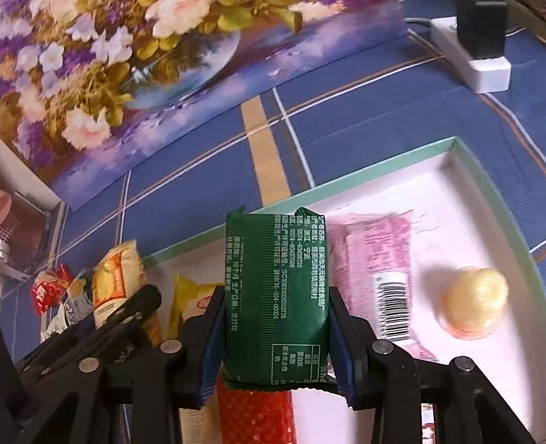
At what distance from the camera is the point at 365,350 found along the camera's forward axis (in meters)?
0.076

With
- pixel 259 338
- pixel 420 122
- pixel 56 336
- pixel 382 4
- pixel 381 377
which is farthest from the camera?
pixel 382 4

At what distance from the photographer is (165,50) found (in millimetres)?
264

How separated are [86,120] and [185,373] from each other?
37.5 cm

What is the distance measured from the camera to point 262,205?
24.4 centimetres

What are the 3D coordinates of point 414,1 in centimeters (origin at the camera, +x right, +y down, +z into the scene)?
(22.5, -34.8, 30.2)

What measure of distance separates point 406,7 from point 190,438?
0.557m

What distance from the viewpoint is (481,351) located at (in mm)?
124

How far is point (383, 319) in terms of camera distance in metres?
0.128

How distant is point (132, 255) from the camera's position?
190 millimetres

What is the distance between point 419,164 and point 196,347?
184mm

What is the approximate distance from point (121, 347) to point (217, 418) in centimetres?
10.0

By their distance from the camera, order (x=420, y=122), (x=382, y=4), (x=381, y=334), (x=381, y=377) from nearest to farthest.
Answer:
(x=381, y=377) → (x=381, y=334) → (x=420, y=122) → (x=382, y=4)

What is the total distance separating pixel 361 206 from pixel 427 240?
56 millimetres

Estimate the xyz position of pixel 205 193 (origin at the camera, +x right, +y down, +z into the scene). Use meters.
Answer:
(-0.069, -0.029, 0.283)

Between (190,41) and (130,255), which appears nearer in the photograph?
(130,255)

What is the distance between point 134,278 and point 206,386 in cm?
14.1

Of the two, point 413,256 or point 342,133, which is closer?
point 413,256

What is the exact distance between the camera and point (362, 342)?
80mm

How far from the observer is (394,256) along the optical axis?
14.2cm

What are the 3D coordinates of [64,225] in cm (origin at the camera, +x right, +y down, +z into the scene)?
(-38.5, 0.8, 41.9)

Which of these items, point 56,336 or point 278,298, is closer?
point 278,298

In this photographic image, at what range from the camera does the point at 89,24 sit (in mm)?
214
